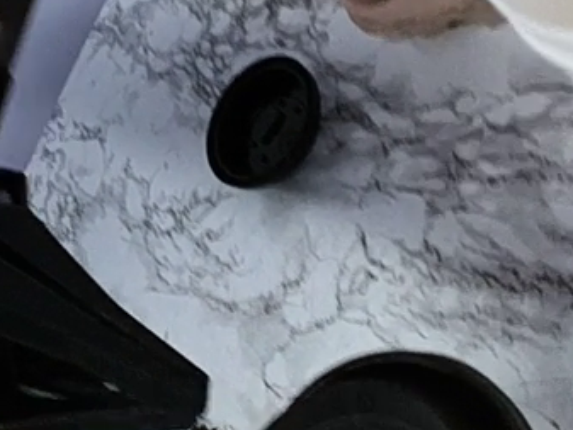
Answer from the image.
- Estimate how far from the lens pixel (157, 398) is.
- 140 millimeters
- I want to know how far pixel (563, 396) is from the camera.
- 216 millimeters
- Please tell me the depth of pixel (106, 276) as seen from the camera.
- 474 millimeters
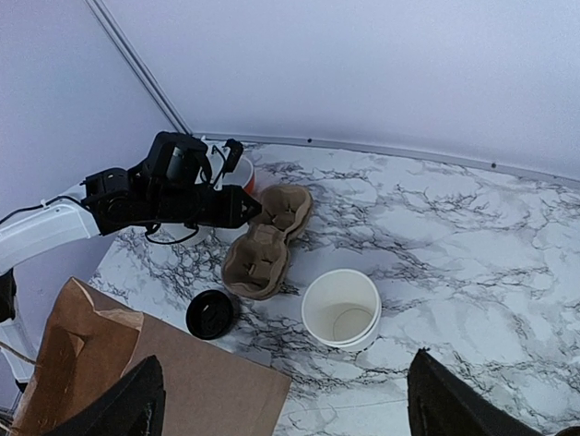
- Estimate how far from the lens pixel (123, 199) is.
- 355 millimeters
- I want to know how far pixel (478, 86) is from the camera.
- 426 millimeters
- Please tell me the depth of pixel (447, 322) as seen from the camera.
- 396 millimeters
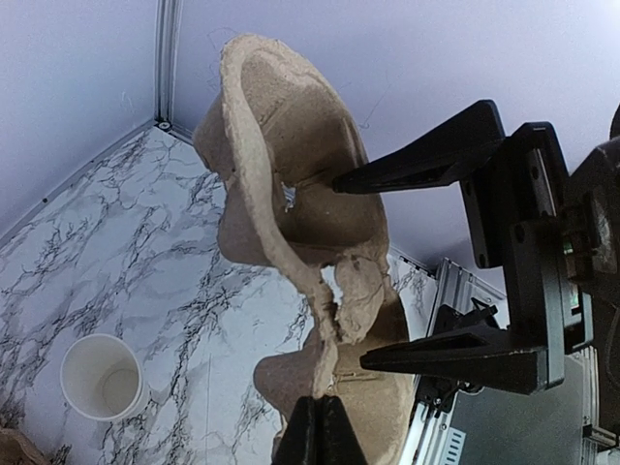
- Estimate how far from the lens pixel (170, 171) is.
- 584 millimeters
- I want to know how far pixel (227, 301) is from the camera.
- 470 millimeters
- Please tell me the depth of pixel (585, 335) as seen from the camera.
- 100 millimeters
